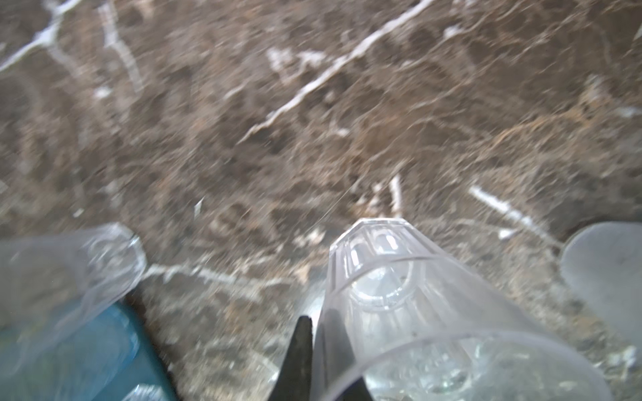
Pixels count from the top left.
**How far back from the lens is the spot at pixel (103,245)? Tell me briefly.**
19.7 cm from the camera.

**What is the distance between the camera and the spot at pixel (210,373)? Tell me briefly.**
Around 23.5 cm.

**What's the distance from my viewpoint to the spot at pixel (146,368)? Tell me briefly.**
Close to 24.1 cm.

**Estimate the real-world distance between the spot at pixel (146,368) and the spot at pixel (537,29). Answer in a sentence.**
The distance is about 43.6 cm.

**Where along the depth axis is the spot at pixel (537,29), counting from the camera? Answer in a sentence.**
It's roughly 14.5 cm from the lens.

**What's the distance to the spot at pixel (276,196) from the camera position? Answer in a sentence.**
The depth is 19.1 cm.

**Tell me the distance from the viewpoint to the spot at pixel (584,189). Tell me briefly.**
About 15.5 cm from the camera.

**What's the length of the vector from the spot at pixel (210,373) to the spot at pixel (206,139)? Tell me briefly.**
Just about 22.4 cm.

